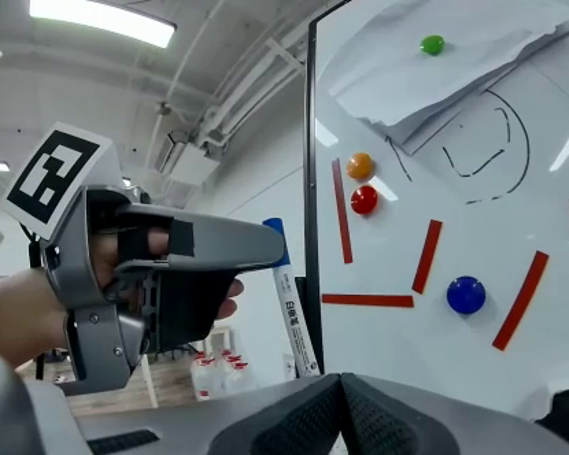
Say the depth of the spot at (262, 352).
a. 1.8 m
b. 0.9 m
a.
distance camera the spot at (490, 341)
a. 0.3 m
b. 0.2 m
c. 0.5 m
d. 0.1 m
d.
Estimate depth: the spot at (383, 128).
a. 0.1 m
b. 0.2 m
b.
